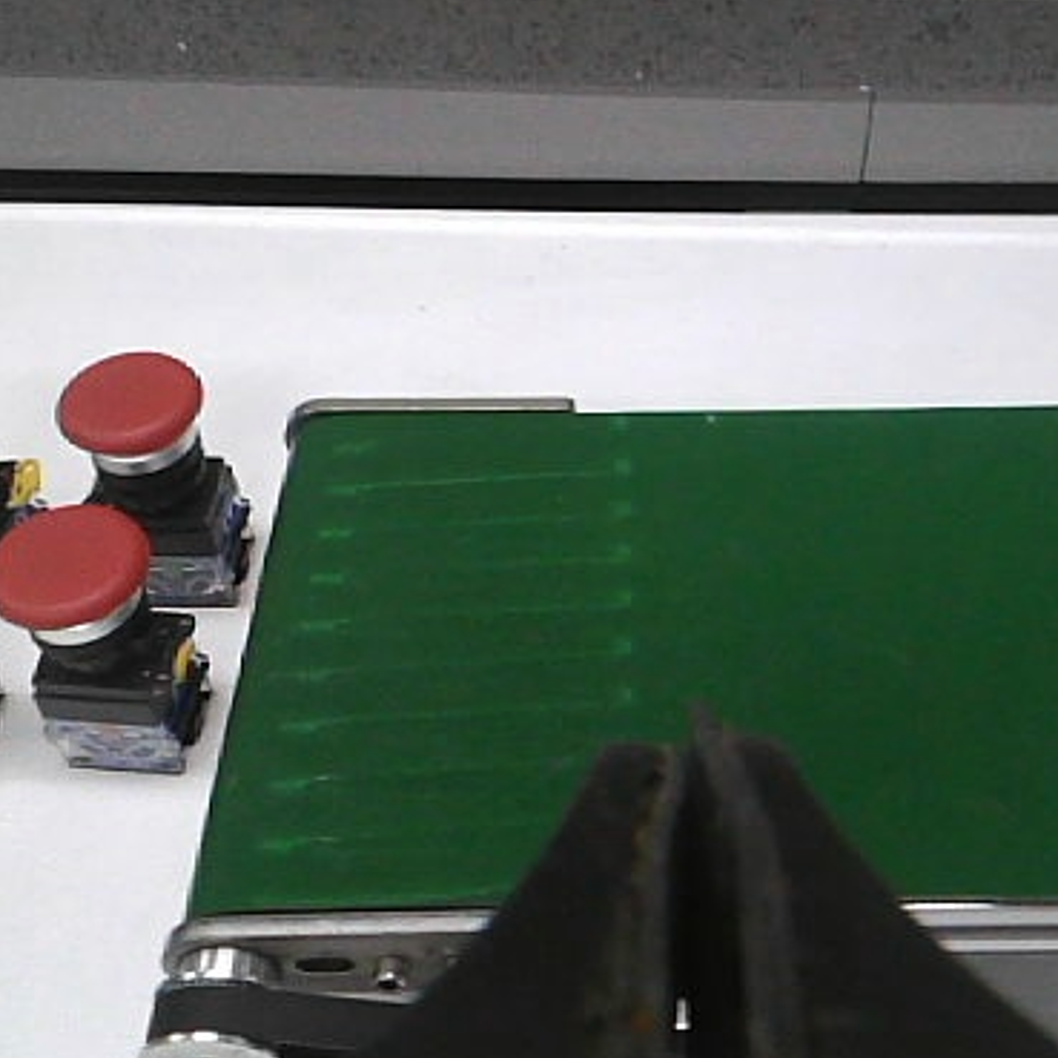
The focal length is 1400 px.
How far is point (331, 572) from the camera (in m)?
0.353
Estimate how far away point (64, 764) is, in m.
0.390
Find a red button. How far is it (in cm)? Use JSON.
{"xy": [133, 402], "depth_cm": 38.2}
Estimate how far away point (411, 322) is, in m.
0.519
